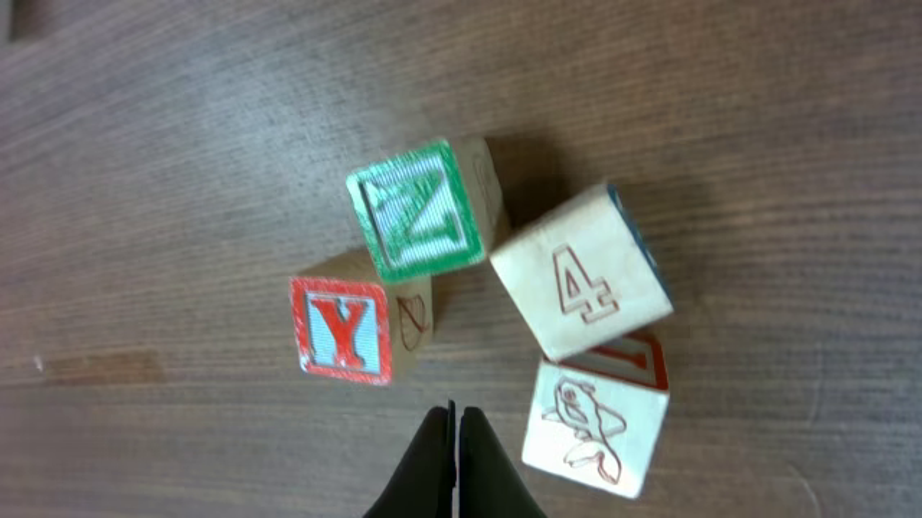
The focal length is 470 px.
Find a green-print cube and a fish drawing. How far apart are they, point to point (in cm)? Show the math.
Green-print cube: at (427, 196), depth ≈ 11.0 cm
Fish drawing: at (597, 423), depth ≈ 11.1 cm
Offset across the image ≈ 6.7 cm
Depth offset = 11.1 − 11.0 = 0.1 cm
Total distance = √(offset across the image² + depth offset²) = √(6.7² + 0.1²) = 6.7 cm
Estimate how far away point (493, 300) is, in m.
0.14
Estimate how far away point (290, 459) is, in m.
0.19
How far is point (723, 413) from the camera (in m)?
0.13
